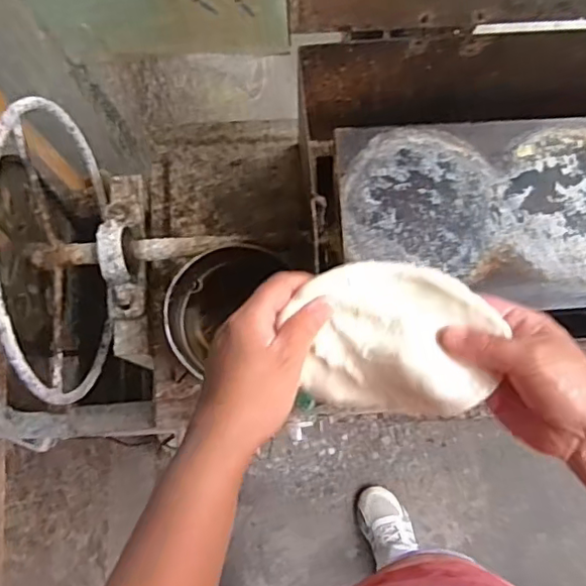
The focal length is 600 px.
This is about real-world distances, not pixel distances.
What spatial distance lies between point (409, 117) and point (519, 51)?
5.01 inches

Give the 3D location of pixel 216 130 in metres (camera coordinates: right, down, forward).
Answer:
(-0.089, -0.191, 0.739)

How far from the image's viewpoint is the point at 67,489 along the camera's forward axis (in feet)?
4.098

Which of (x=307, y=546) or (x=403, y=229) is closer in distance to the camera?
(x=403, y=229)

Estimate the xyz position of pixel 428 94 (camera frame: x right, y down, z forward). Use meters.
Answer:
(0.142, -0.201, 0.620)

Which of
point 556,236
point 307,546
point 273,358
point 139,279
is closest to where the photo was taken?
point 273,358

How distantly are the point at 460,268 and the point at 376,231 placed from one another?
88mm

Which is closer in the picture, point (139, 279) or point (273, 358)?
point (273, 358)

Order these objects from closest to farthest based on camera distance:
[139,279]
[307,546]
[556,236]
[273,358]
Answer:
[273,358] → [556,236] → [139,279] → [307,546]

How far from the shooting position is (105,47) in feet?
2.690

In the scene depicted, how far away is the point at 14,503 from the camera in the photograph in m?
1.237

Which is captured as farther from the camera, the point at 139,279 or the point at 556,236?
the point at 139,279

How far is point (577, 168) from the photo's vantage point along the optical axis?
1.887 ft

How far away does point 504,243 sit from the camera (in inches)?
22.31

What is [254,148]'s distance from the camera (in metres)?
0.707

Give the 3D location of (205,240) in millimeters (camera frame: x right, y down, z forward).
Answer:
(-87, -50, 624)

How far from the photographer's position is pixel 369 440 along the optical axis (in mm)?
1310

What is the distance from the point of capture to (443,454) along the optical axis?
4.318 ft

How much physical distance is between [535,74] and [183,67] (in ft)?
1.600

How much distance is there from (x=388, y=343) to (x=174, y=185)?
402mm

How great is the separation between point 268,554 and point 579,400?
41.72 inches

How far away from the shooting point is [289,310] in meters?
0.386
